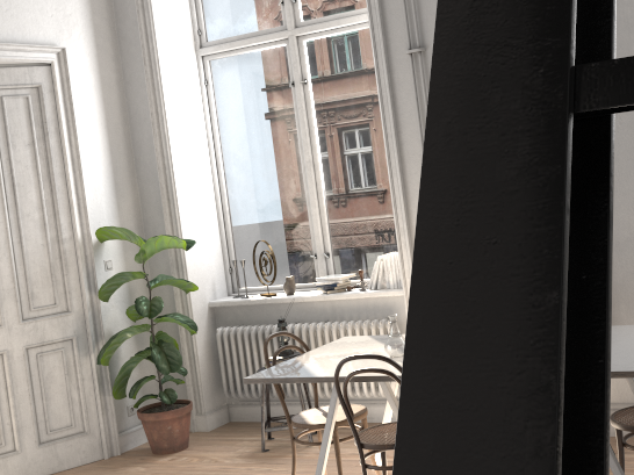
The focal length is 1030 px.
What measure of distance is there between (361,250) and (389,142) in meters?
1.08

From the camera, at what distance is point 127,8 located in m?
7.78

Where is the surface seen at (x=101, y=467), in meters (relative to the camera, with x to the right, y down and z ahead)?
(-1.47, 1.57, 7.21)

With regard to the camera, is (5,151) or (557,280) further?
(5,151)

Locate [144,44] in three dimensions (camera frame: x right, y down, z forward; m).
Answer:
(-1.29, -1.44, 7.70)

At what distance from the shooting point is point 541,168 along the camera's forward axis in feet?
1.63

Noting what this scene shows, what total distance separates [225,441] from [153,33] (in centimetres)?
304

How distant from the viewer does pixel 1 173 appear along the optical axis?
707 centimetres

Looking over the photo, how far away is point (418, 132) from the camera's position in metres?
6.66

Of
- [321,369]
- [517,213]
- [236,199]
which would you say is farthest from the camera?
[236,199]

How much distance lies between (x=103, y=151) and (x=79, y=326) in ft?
4.25

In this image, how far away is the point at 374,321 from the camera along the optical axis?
7.14 m

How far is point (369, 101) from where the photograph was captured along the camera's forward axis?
739 cm

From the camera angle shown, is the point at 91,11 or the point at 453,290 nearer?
the point at 453,290

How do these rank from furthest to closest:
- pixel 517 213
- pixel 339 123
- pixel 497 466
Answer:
pixel 339 123 > pixel 517 213 > pixel 497 466

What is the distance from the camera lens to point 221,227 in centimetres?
814

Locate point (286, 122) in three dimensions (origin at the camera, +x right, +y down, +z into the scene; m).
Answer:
(-0.23, -0.87, 7.77)

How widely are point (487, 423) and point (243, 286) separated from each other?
7727 mm

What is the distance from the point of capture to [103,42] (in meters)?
7.73

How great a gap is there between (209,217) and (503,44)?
7.58 metres

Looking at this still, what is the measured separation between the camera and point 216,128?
8089 millimetres

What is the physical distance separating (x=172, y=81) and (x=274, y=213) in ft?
4.13

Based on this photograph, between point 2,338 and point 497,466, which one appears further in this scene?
point 2,338
